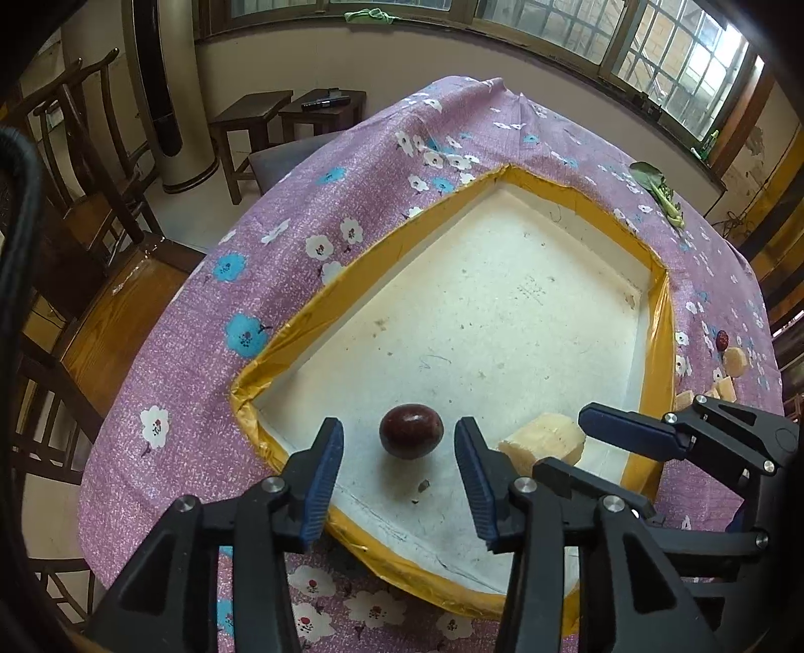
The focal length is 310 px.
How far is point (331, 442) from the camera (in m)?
0.10
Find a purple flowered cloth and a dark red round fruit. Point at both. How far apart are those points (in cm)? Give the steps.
Purple flowered cloth: pixel (171, 438), depth ~ 12.2 cm
Dark red round fruit: pixel (411, 429), depth ~ 12.4 cm
Difference across the image ~ 12.2 cm
Depth difference = 12.4 - 12.2 = 0.2 cm
Distance = sqrt(difference across the image**2 + depth difference**2) = sqrt(12.2**2 + 0.2**2) = 12.2 cm
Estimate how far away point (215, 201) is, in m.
1.24
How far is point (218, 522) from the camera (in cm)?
6.3
